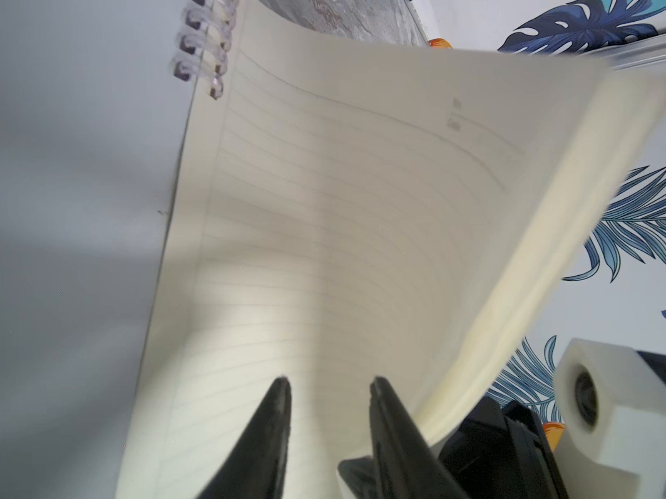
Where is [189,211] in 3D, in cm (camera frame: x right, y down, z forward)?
(-5.3, -1.4, 10.2)

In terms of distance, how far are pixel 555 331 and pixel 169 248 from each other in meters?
0.680

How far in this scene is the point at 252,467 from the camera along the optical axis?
0.062 meters

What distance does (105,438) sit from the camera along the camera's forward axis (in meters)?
0.087

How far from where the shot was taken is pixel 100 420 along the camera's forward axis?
85 millimetres

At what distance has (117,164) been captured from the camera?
8.2 cm

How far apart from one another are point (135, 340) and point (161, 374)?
1.6cm

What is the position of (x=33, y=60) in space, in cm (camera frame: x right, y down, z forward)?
(-7.3, -4.3, 6.6)

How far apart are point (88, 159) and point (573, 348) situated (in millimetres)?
177

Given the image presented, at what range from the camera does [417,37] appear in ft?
1.126

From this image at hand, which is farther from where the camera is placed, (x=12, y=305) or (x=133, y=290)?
(x=133, y=290)

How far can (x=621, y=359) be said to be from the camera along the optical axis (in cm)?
10.5

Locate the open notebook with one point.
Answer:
(306, 259)

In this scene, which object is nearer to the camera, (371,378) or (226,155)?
(226,155)

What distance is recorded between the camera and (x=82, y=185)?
0.076m

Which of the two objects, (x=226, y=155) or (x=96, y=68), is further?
(x=226, y=155)

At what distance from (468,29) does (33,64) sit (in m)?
0.549

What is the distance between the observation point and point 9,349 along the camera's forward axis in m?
0.069
